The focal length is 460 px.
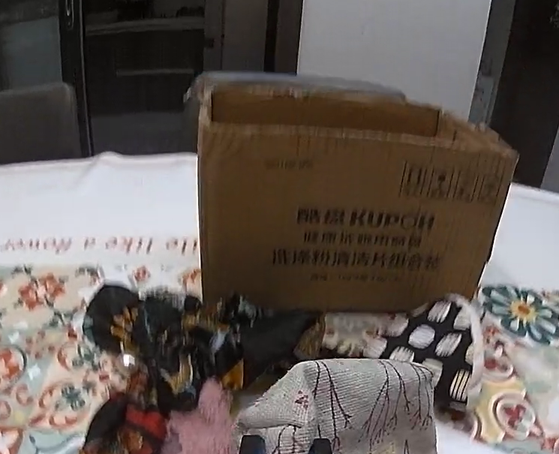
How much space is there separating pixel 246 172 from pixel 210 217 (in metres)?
0.041

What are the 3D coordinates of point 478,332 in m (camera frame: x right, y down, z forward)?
(0.132, 0.065, 0.281)

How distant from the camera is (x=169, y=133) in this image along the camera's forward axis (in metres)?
2.977

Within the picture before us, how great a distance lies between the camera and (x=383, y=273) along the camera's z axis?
351 millimetres

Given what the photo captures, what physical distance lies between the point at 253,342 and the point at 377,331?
12.6 cm

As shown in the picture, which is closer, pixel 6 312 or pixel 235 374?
pixel 235 374

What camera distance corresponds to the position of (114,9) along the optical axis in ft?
10.685

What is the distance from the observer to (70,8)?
133.0 cm

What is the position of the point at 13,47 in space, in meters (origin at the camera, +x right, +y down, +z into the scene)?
(-0.948, -0.714, 1.405)

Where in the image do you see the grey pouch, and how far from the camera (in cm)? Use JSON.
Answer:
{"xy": [350, 425], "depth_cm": 12.9}

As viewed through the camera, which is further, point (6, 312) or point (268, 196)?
point (6, 312)

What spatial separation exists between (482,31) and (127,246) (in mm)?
1363

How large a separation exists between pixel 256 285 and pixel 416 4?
1.288 m

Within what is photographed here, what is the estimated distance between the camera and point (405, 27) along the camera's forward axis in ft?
4.355

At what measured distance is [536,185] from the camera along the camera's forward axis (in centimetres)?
275.8

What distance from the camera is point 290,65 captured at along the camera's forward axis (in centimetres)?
139.9

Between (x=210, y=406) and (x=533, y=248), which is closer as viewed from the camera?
(x=210, y=406)

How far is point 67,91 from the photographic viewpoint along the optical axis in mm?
690
